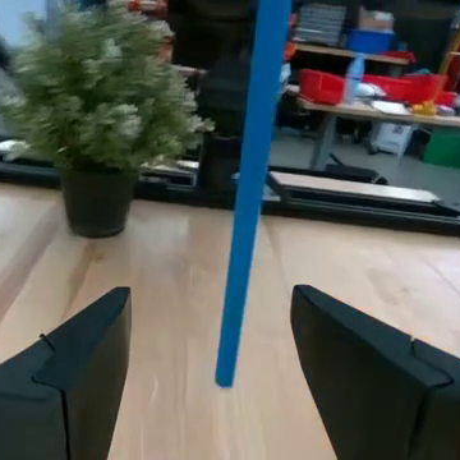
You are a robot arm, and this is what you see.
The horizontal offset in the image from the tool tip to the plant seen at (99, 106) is 3 inches to the left.
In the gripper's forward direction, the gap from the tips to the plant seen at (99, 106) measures 10 inches.
